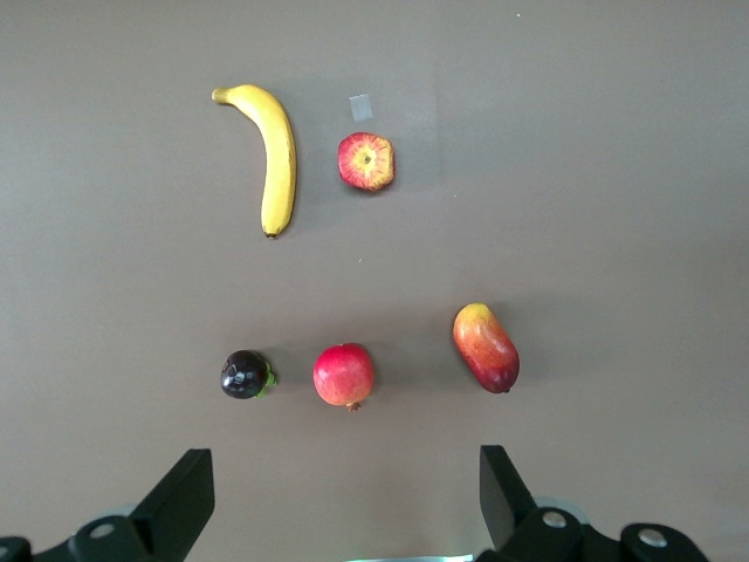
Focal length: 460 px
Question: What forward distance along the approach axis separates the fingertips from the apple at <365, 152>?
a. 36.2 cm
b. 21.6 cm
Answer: a. 36.2 cm

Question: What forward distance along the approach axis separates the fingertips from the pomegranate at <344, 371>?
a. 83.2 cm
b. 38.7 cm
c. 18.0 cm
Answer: b. 38.7 cm

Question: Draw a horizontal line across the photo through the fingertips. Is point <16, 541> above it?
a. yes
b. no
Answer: b. no

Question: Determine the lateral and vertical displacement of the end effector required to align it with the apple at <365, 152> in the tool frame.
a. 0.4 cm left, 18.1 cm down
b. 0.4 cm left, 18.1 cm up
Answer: b. 0.4 cm left, 18.1 cm up

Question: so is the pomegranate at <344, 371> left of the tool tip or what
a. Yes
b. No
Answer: a. Yes

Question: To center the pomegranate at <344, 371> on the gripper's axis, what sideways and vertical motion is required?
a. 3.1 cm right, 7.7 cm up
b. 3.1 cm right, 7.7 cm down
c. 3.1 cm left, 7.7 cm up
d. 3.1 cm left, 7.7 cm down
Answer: d. 3.1 cm left, 7.7 cm down

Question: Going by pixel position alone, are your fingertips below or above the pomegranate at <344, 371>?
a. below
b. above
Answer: a. below

